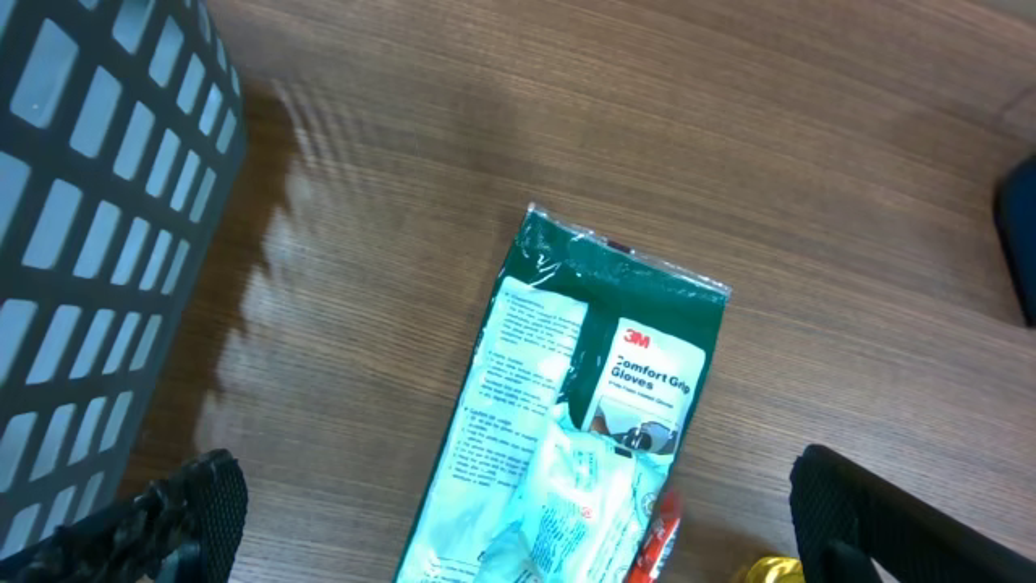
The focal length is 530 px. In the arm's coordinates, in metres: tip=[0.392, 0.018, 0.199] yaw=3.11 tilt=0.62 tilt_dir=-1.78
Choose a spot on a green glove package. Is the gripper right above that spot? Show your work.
Green glove package: pixel (594, 345)
Where the gripper would land: (472, 406)
Gap right in the image: about 0.069 m
Gap up in the image: about 0.034 m
Image right, in the arm's axes = (cos(yaw), sin(yaw)) = (cos(3.11), sin(3.11)) = (-1.000, 0.032)
Image up, in the arm's axes = (-sin(yaw), cos(yaw)) = (-0.032, -1.000)
Move = gap right * image right + gap up * image up = 0.069 * (-1.000, 0.032) + 0.034 * (-0.032, -1.000) = (-0.070, -0.032) m
New position = tip + move = (0.392, 0.018) + (-0.070, -0.032) = (0.322, -0.014) m
Distance to move = sqrt((-0.070)^2 + (-0.032)^2) = 0.077 m
Lined up (within 0.02 m)? 0.077 >= 0.02, so no
